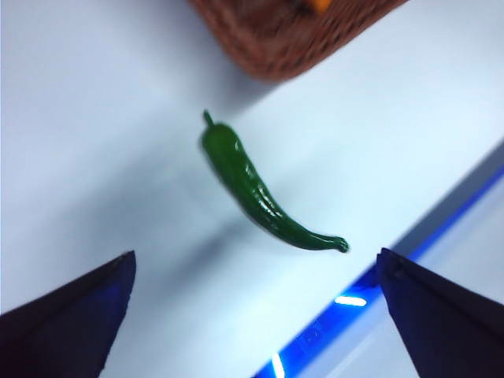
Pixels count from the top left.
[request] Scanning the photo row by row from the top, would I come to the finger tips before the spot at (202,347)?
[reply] Yes.
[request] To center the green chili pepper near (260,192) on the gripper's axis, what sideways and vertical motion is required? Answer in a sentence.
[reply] In the gripper frame, pointing the fingers straight at the green chili pepper near (260,192) calls for a shift of 0.1 cm to the right and 3.5 cm down.
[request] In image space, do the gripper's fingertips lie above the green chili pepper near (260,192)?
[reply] No.
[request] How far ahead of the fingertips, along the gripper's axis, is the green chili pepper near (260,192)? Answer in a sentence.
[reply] The remaining forward travel before the fingers are even with the green chili pepper near (260,192) is 17.2 cm.
